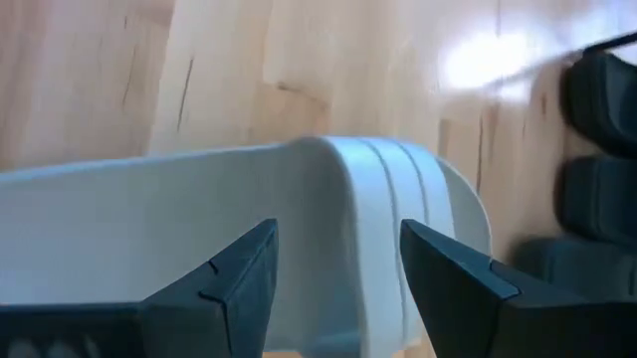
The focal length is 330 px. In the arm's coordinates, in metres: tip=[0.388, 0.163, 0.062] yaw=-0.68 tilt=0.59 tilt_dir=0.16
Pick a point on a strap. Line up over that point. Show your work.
Strap: pixel (382, 199)
Spot straight below the gripper: (307, 225)
Gap right in the picture ≈ 0.022 m
Gap up in the picture ≈ 0.011 m
Picture right, in the arm's axes = (cos(yaw), sin(yaw)) = (cos(-0.68), sin(-0.68)) = (0.778, -0.629)
Picture up, in the arm's axes = (-sin(yaw), cos(yaw)) = (0.629, 0.778)
Move = gap right × picture right + gap up × picture up = 0.022 × (0.778, -0.629) + 0.011 × (0.629, 0.778) = (0.024, -0.005) m
Target = tip + move = (0.388, 0.163) + (0.024, -0.005) = (0.412, 0.158) m
Length of the move = √(0.024² + (-0.005)²) = 0.025 m
Lined up before the move (within 0.02 m)? 0.025 ≥ 0.02, so no
